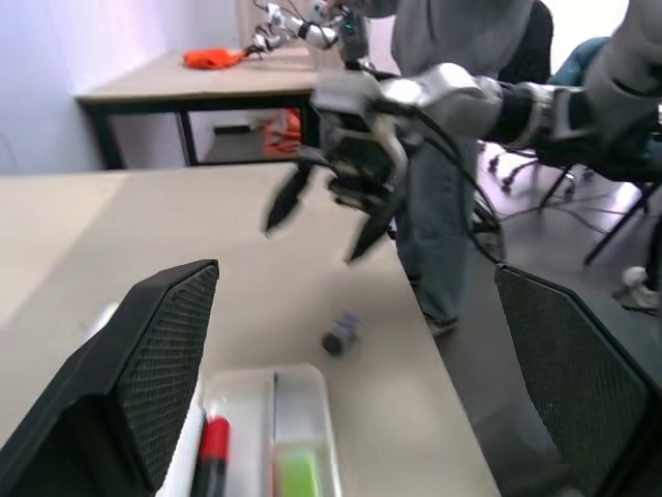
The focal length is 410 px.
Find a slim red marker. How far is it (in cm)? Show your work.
Pixel: (214, 440)
Edge pixels: (198, 455), (227, 460)
Apparent span = √((227 - 198)² + (460 - 455)²) = 29 px
Real span ≈ 1.8 cm
Distance from the camera = focal length × real span / apparent span = 410 × 1.8 / 29 = 25.4 cm
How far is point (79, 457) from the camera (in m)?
0.06
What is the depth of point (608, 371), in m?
0.06
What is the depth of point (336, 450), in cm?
27.0
